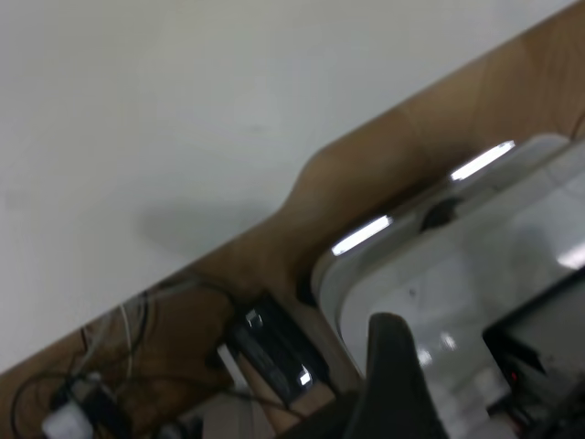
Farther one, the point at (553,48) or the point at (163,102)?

The point at (553,48)

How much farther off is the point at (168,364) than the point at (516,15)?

Roughly 903 mm

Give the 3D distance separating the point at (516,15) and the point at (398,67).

Roughly 101 mm

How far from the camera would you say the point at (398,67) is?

Roughly 421 mm

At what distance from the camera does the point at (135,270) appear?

Roughly 409 mm

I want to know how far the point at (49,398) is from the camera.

Roughly 1311 mm

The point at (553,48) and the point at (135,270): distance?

Roughly 1328 mm

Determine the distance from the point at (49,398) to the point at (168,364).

Roughly 279 mm

